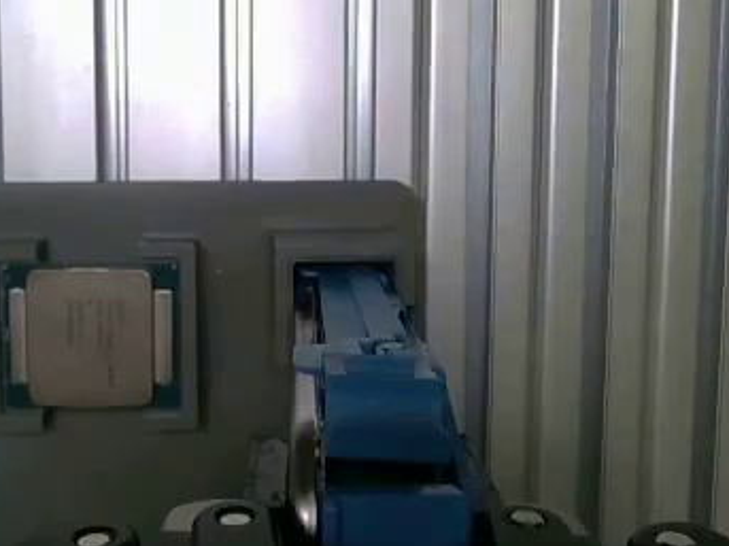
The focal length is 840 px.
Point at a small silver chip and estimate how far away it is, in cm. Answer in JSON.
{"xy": [90, 317], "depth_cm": 24.6}
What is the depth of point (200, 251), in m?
0.259
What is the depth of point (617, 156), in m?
0.274
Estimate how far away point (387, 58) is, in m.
0.267
